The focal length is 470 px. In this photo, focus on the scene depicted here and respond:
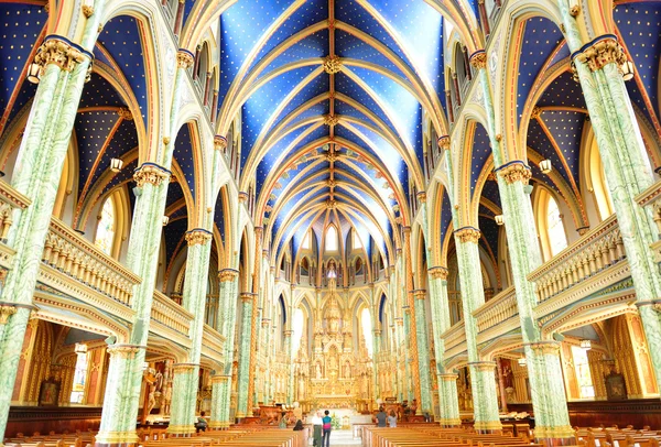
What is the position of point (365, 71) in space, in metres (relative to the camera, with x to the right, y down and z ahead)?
(1.71, -7.53, 22.97)

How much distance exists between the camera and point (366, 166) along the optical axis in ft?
103

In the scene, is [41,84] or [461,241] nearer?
[41,84]

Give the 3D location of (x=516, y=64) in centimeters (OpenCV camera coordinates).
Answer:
(504, -432, 1263)

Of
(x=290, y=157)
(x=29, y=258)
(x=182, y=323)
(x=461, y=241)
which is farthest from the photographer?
(x=290, y=157)

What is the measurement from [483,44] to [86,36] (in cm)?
1126

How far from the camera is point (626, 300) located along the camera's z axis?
319 inches

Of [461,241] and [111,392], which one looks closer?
[111,392]

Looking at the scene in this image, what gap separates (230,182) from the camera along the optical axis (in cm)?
2144

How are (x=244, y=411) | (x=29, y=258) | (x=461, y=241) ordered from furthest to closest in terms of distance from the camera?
(x=244, y=411) → (x=461, y=241) → (x=29, y=258)

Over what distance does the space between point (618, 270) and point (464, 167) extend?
974cm

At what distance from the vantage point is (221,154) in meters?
19.5

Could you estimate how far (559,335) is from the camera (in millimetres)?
10977

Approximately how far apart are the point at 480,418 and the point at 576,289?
7176mm

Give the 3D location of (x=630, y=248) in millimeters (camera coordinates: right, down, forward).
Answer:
(4779, 395, 7410)

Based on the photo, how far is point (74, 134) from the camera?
16828 millimetres

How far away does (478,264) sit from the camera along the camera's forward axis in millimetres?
16953

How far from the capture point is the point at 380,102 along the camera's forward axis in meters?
23.9

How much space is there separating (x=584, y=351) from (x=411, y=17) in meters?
15.6

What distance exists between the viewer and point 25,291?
7.12 m

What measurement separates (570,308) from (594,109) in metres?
4.05

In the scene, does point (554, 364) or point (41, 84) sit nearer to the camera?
point (41, 84)

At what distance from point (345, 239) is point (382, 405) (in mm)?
17236
